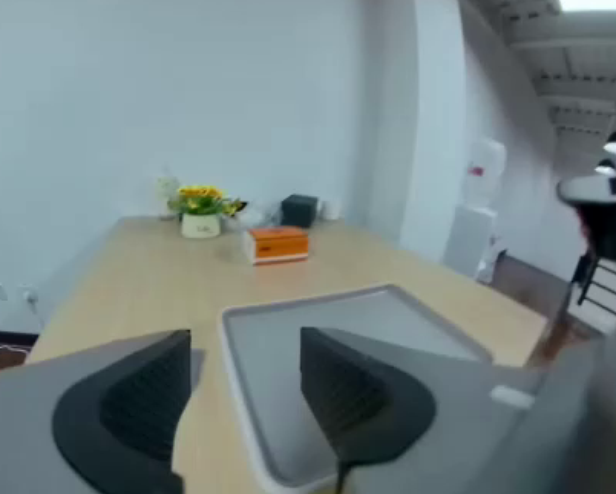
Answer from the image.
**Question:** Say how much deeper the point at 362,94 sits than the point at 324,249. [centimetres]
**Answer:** about 36.1 cm

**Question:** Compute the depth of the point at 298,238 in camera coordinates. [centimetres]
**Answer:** about 61.8 cm

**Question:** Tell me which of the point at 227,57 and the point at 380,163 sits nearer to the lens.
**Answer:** the point at 227,57

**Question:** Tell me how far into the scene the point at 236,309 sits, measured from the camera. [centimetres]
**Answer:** about 37.5 cm

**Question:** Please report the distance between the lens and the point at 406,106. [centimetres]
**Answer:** about 107.7 cm

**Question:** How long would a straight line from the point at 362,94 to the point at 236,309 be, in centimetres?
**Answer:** about 123.6 cm

